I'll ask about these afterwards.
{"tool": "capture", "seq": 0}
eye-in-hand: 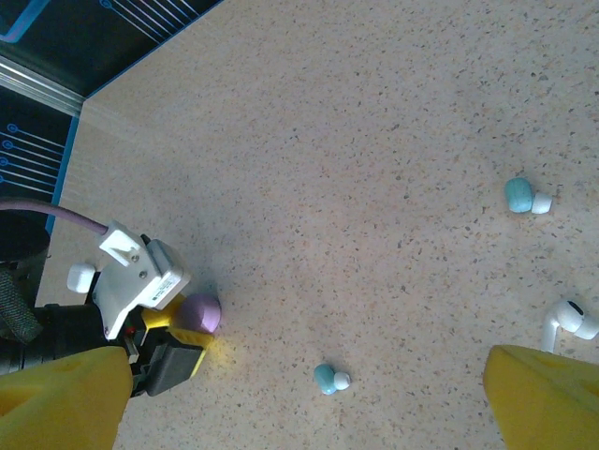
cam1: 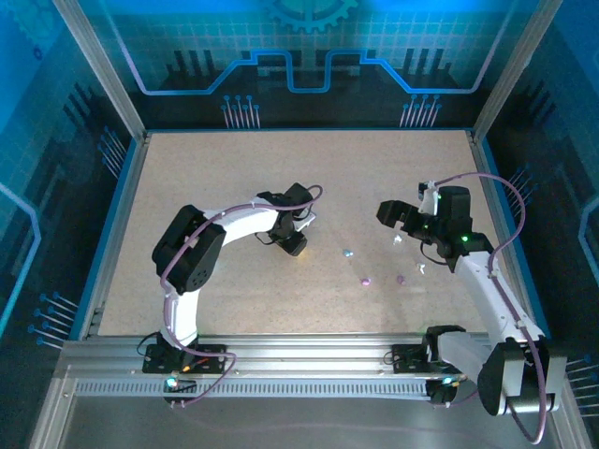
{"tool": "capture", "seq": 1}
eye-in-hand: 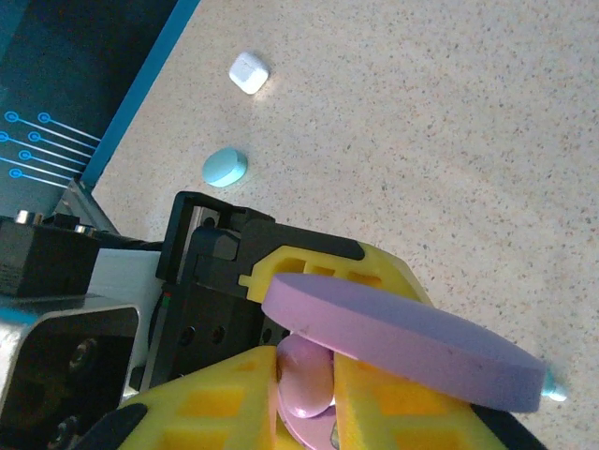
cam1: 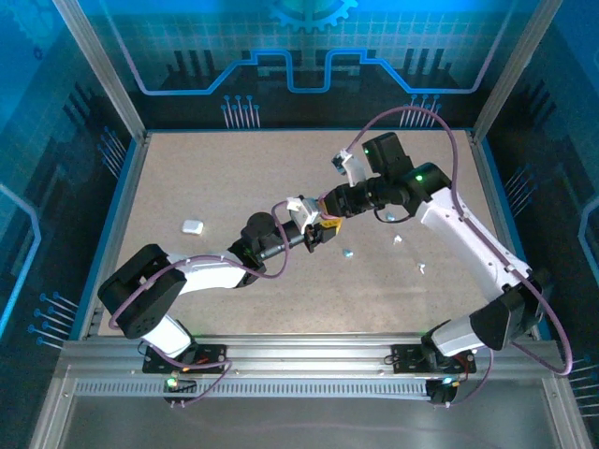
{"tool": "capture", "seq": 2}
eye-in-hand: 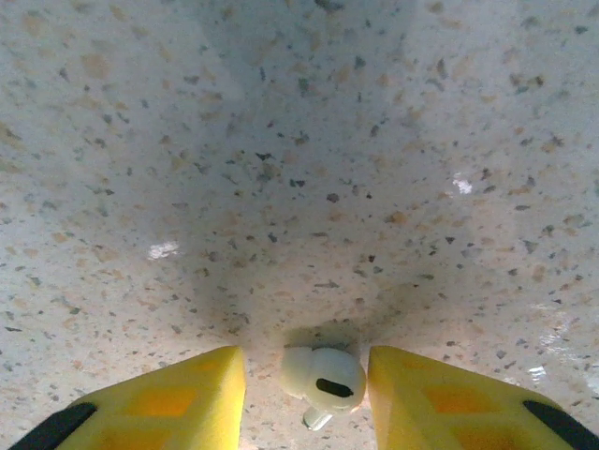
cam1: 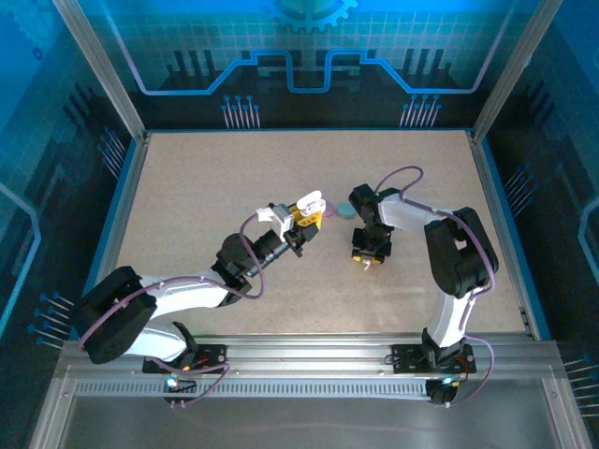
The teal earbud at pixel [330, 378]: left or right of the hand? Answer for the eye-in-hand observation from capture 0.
Right.
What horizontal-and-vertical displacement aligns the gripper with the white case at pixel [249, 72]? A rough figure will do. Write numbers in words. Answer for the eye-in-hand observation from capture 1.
Left: three inches, up: two inches.
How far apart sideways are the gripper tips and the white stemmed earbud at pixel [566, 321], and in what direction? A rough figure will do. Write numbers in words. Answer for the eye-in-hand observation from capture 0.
Right: five inches.
